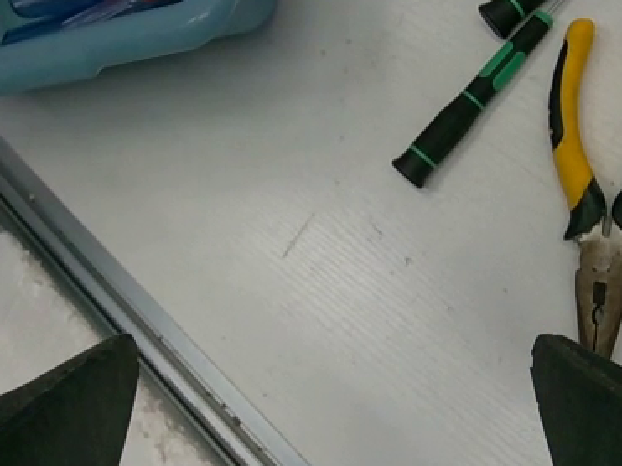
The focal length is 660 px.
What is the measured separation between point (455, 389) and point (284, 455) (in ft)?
0.334

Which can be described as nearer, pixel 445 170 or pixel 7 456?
pixel 7 456

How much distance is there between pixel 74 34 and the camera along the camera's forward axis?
1.032 ft

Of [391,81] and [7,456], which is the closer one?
[7,456]

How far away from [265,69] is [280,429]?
0.198 m

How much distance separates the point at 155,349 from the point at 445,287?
0.179 metres

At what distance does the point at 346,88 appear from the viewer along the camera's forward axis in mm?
350

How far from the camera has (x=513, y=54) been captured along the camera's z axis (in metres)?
0.301

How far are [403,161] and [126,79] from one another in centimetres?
20.5

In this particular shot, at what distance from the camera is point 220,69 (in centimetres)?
39.1

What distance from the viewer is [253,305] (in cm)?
36.2

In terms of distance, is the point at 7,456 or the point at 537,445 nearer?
the point at 7,456

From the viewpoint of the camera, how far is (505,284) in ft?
0.982

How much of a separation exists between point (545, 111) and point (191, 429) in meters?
0.251

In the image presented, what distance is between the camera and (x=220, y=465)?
359 mm

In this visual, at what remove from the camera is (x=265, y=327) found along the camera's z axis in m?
0.357

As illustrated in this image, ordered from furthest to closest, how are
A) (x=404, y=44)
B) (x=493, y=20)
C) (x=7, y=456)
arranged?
(x=404, y=44) > (x=493, y=20) > (x=7, y=456)

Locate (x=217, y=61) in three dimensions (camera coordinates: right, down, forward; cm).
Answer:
(-5.5, -10.1, 39.3)

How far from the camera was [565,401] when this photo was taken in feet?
0.404

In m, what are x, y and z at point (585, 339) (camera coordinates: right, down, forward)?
(0.117, 0.045, 0.273)

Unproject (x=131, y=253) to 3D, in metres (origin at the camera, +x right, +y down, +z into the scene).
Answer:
(-0.109, 0.013, 0.408)

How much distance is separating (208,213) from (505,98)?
17.6 cm

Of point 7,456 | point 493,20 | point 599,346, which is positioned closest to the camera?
point 7,456
